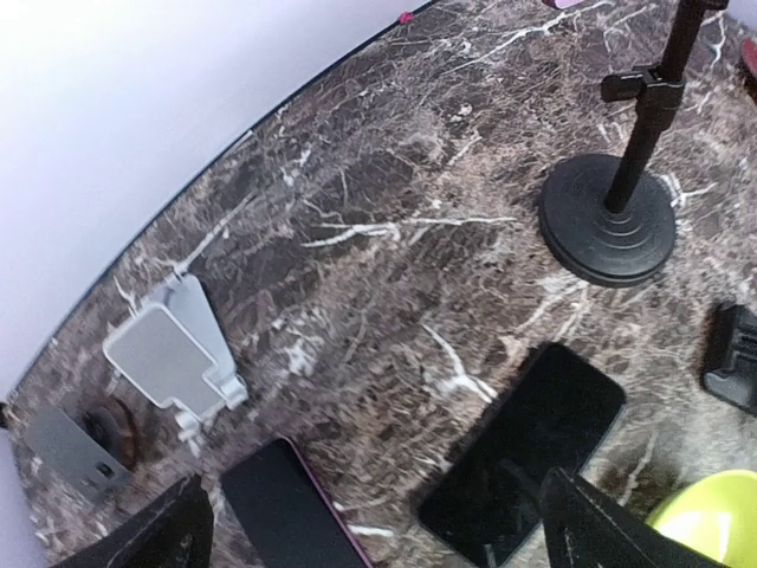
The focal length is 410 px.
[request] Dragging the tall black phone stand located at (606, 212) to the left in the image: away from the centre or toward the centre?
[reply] toward the centre
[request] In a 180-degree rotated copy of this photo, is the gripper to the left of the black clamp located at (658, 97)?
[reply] no
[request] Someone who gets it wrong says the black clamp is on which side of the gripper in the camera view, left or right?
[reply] left
